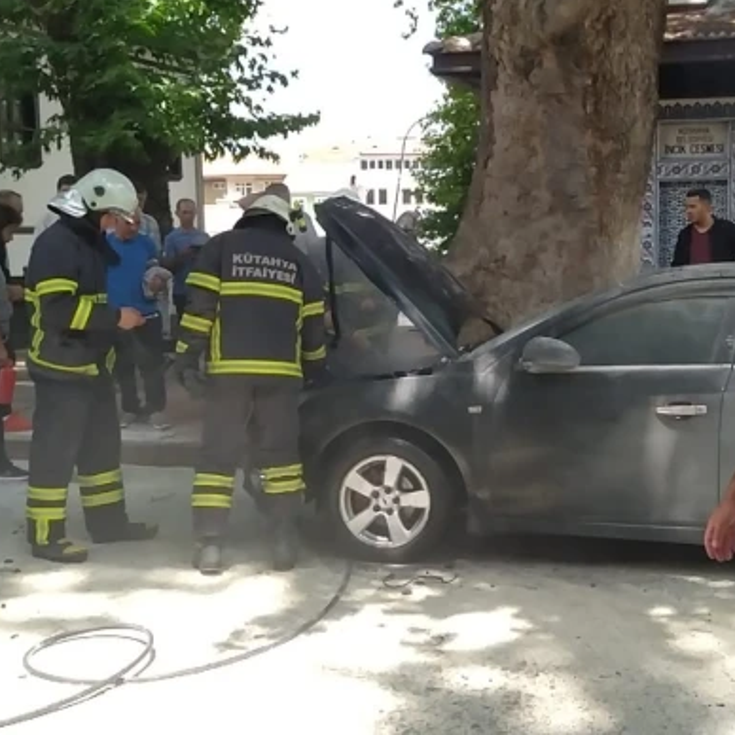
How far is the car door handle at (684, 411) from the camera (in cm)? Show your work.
Opposite edges: (655, 410), (707, 410)
Actual size ~ 23.5 cm
Size in pixels = 707 - 655 = 52 px
Focal length ~ 1210 px
Distance = focal length * actual size / size in pixels = 1210 * 23.5 / 52 = 546.8 cm
